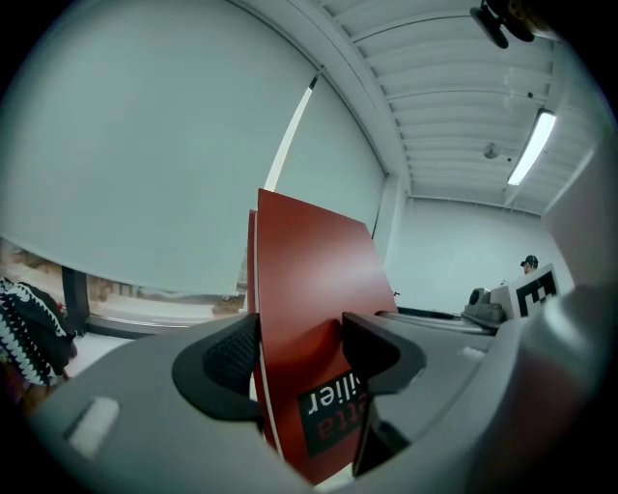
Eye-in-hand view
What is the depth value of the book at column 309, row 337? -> 8.2 cm
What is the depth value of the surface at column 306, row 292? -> 9.7 cm
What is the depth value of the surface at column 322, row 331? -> 8.8 cm
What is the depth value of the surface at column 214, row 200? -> 54.6 cm
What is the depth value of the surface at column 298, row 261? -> 10.3 cm
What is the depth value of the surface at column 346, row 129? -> 109.5 cm
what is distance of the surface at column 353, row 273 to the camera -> 12.1 cm
